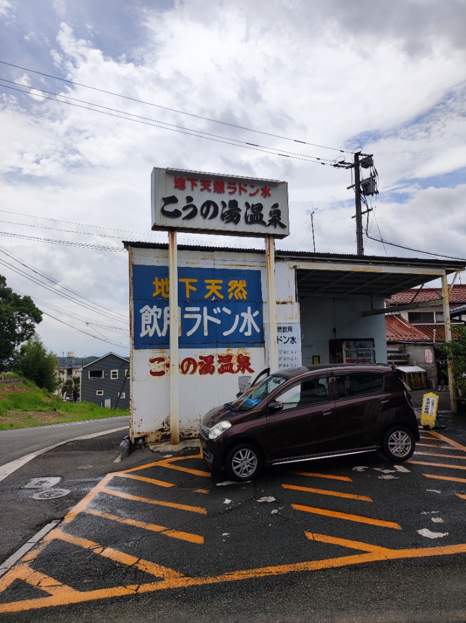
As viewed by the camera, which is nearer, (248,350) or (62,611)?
(62,611)

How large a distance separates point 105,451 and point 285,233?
6.87 metres

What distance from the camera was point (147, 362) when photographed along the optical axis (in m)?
9.33

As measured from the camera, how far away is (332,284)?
1435cm

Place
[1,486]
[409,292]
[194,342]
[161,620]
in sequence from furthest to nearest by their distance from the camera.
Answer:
[409,292]
[194,342]
[1,486]
[161,620]

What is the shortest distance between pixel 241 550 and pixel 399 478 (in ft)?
10.9

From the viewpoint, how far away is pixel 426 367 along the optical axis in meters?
21.0

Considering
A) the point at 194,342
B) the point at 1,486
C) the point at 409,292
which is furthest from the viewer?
the point at 409,292

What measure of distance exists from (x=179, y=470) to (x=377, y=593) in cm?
453

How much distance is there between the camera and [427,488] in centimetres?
589

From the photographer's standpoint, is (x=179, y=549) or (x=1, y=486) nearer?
(x=179, y=549)

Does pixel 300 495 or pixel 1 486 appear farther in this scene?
pixel 1 486

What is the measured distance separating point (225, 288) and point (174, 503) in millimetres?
5630

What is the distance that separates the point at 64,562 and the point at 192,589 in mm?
1470

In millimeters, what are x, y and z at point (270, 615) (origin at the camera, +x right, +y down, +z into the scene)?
(296, 2393, 3145)

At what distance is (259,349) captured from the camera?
33.6 feet

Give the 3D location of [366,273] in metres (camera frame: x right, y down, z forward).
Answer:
(4.20, -1.19, 12.55)

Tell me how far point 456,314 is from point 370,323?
10.7ft

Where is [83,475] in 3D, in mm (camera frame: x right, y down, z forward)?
(-2762, 3025, 7387)

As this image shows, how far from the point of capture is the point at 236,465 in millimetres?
6293

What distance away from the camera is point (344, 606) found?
10.6 feet

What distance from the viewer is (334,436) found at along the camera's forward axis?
6.68 meters

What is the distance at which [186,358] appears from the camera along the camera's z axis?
964 centimetres
